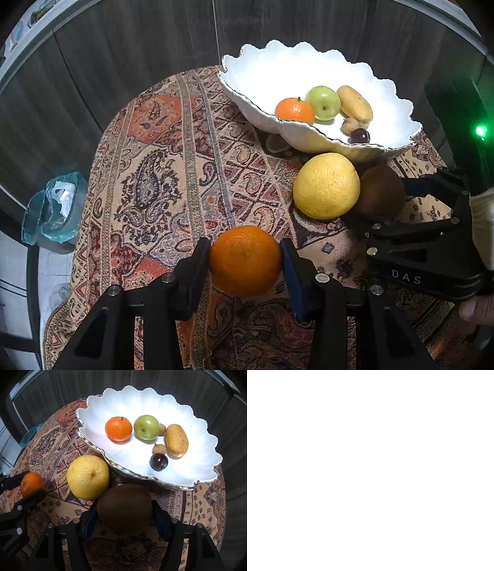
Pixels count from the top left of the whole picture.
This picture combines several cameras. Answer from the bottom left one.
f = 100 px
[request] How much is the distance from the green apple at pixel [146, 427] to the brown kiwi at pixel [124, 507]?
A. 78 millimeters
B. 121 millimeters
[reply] B
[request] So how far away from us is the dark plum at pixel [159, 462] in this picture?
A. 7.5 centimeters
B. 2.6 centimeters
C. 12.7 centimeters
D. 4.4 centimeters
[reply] C
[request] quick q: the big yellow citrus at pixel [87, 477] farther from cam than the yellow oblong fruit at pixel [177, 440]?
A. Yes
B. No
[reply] B
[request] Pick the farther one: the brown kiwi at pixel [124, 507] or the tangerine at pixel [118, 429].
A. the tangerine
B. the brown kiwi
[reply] A
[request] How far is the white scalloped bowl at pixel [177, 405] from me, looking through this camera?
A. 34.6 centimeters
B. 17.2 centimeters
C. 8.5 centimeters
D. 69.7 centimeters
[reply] B
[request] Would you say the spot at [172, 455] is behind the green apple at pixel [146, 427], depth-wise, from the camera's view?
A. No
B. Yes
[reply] B
